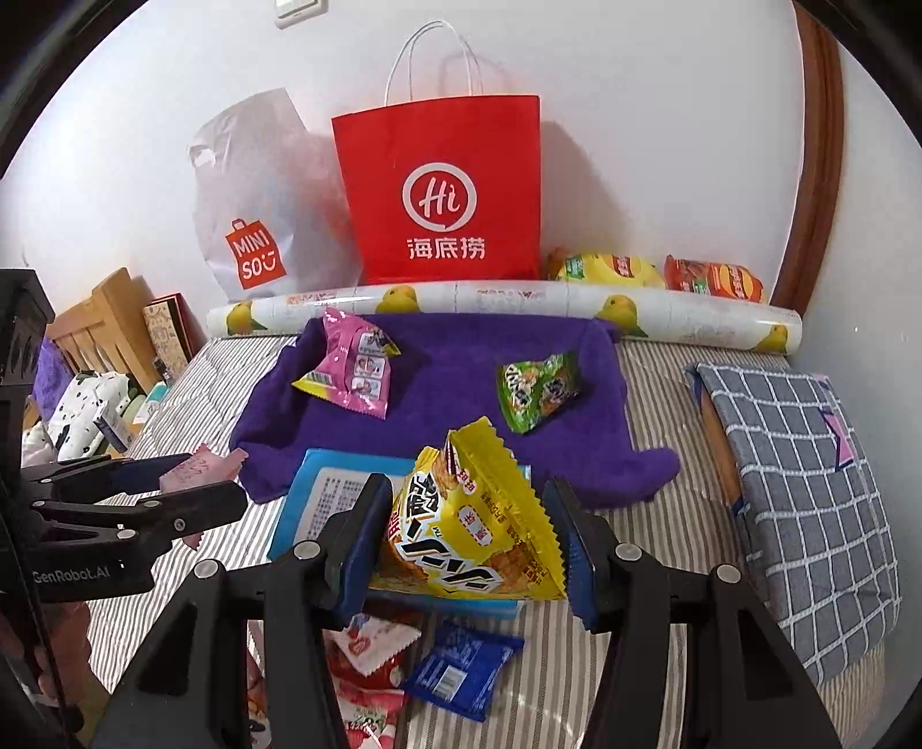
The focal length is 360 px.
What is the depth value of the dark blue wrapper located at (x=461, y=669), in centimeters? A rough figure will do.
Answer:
It's about 16 cm away.
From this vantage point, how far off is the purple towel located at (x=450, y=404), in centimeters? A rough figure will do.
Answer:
Estimated at 33 cm.
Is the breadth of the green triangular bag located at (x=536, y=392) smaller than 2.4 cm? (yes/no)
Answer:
no
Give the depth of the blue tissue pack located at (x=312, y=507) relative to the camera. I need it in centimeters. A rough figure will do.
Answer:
Somewhere near 20 cm.
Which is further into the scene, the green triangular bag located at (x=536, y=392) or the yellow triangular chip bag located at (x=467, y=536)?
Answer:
It would be the green triangular bag.
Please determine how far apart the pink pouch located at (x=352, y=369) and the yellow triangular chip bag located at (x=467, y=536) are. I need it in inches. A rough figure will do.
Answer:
roughly 11 in
